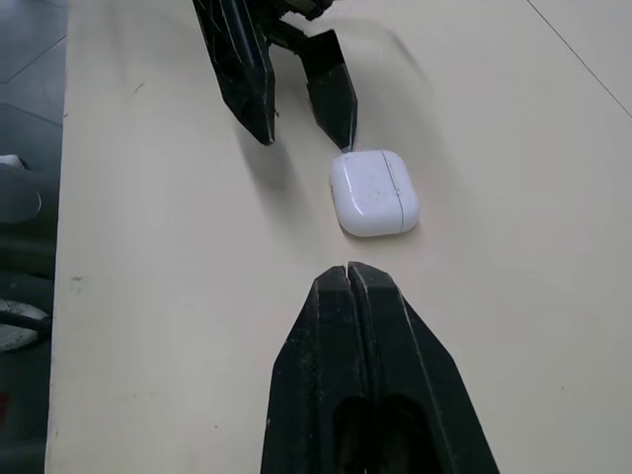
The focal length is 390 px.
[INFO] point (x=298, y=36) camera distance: 0.248 m
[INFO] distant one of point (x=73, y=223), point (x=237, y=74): point (x=73, y=223)
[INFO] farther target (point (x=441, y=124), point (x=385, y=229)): point (x=441, y=124)
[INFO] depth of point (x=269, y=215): 0.214 m
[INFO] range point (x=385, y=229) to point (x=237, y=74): 0.108 m
